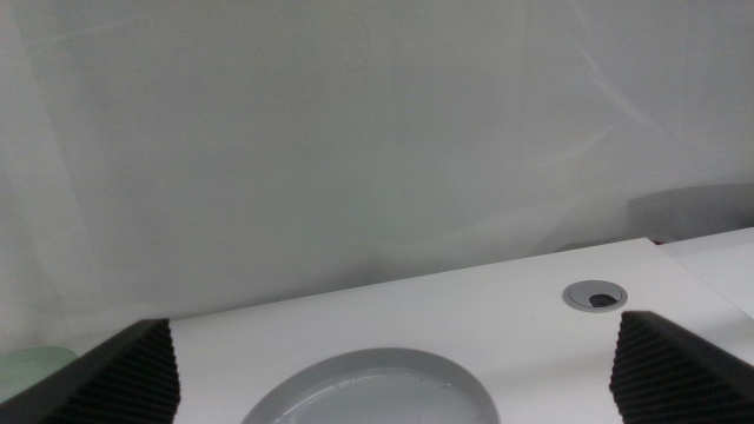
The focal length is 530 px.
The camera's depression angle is 18°.
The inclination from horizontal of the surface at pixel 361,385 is 6°.
